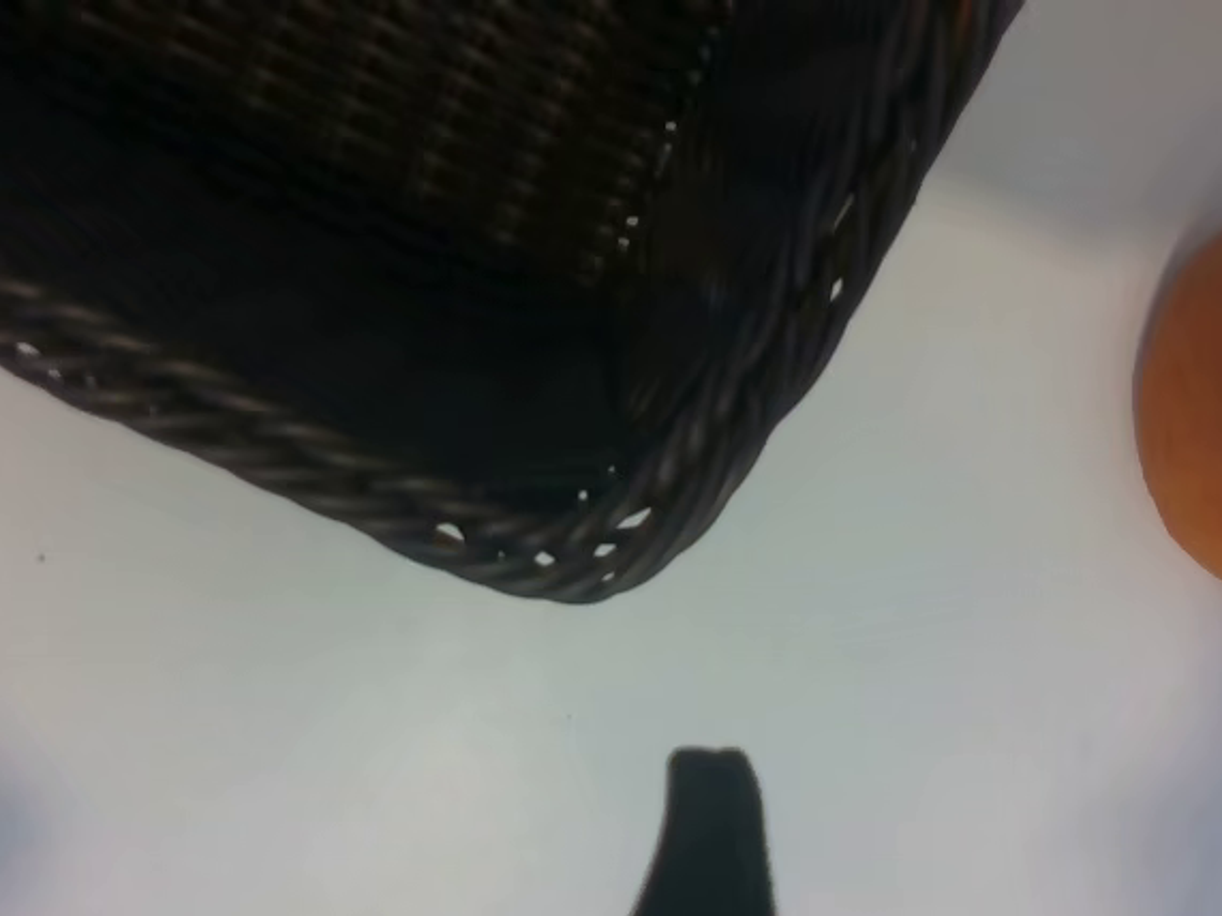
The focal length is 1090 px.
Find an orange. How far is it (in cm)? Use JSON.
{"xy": [1199, 418], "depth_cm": 20.9}
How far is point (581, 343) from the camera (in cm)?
21.3
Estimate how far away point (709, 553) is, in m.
0.23
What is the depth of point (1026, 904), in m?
0.23
